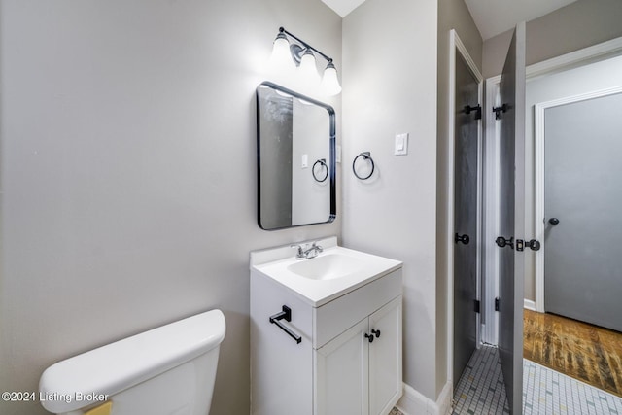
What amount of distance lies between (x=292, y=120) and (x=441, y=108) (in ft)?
2.56

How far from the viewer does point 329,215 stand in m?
1.49

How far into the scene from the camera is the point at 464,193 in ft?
4.71

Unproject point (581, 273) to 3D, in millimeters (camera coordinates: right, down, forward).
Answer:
(2406, 587, 2029)

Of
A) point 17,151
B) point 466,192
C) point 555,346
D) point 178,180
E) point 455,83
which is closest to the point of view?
point 17,151

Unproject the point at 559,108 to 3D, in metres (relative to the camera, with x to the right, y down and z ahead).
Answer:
(2.29, -0.92, 2.11)

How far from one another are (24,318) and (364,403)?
3.86 ft

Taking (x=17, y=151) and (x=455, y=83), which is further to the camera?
(x=455, y=83)

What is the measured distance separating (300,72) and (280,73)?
0.42 ft

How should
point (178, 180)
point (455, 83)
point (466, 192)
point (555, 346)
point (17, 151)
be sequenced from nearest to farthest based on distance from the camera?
point (17, 151)
point (178, 180)
point (455, 83)
point (466, 192)
point (555, 346)

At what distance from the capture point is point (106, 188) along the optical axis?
74 centimetres

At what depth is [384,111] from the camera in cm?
131

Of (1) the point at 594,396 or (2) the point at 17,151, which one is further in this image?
(1) the point at 594,396

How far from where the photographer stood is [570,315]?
210cm

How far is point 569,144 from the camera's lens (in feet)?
6.76

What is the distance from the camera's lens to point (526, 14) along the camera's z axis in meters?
1.52

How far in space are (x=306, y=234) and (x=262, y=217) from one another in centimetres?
34

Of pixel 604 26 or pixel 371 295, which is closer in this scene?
pixel 371 295

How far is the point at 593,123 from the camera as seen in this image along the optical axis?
1.96m

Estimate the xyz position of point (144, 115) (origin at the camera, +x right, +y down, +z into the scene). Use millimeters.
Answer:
(-591, -327, 809)

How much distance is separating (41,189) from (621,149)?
3.50 metres

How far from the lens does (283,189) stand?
123 centimetres

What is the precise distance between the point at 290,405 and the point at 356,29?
1998 millimetres
